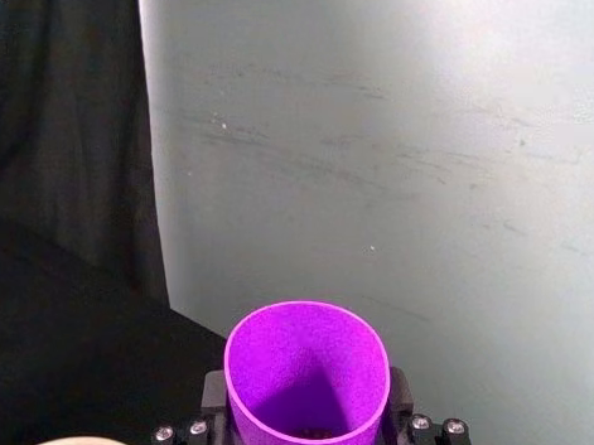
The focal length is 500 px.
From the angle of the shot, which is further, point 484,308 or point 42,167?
point 42,167

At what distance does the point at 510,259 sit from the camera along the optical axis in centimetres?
68.8

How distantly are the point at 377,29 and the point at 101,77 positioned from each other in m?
0.508

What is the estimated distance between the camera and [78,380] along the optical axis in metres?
0.527

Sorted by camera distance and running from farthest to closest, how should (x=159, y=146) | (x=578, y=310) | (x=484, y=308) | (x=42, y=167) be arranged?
(x=159, y=146), (x=42, y=167), (x=484, y=308), (x=578, y=310)

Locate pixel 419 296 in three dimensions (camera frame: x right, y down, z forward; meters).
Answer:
(0.188, 0.114, 0.781)

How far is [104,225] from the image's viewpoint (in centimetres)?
97.3

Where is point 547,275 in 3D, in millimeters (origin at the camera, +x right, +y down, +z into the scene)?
(327, 69, 666)

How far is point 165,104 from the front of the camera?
0.967m

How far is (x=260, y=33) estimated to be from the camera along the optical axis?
80.1cm

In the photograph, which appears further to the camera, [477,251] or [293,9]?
[293,9]

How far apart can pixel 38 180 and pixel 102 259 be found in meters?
0.198

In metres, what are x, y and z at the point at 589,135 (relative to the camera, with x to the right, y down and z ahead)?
(0.343, -0.103, 0.594)

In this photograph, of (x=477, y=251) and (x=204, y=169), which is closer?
(x=477, y=251)

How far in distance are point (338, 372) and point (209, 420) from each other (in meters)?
0.049

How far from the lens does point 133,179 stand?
36.10 inches

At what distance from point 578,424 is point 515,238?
272 mm

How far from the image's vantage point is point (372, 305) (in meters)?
0.834

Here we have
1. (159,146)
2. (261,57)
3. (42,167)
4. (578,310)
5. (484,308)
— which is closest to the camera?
(578,310)

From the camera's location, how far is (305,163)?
2.701ft

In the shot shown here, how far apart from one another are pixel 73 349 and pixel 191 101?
0.528 metres

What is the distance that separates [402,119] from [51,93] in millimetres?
616

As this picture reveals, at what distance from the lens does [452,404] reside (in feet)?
2.640
